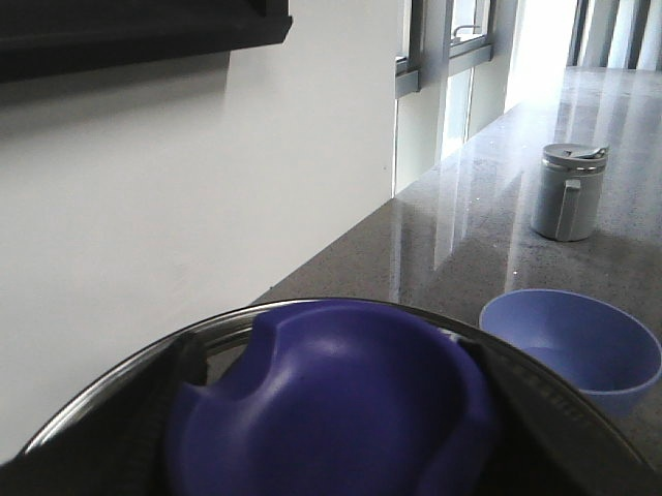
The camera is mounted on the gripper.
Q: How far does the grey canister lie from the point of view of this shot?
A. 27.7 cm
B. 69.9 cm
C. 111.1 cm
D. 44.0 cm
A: B.
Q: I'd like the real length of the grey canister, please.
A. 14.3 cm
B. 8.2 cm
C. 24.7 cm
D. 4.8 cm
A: A.
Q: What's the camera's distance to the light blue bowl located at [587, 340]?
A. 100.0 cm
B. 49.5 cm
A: B.
